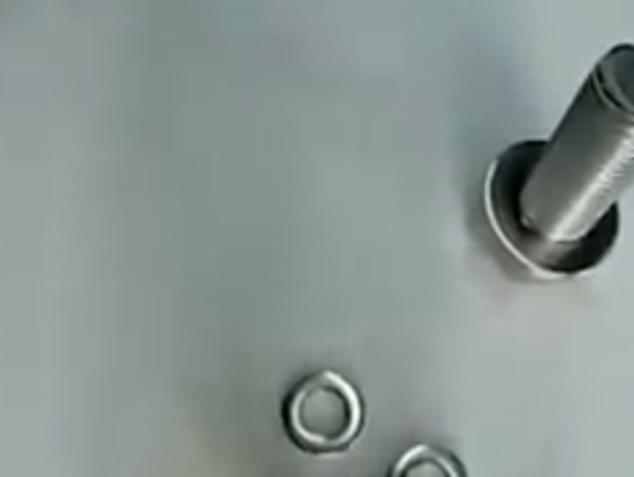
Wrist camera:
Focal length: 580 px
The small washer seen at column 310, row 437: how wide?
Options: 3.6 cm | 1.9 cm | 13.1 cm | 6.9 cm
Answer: 1.9 cm
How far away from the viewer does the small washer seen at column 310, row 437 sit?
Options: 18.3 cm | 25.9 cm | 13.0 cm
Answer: 13.0 cm
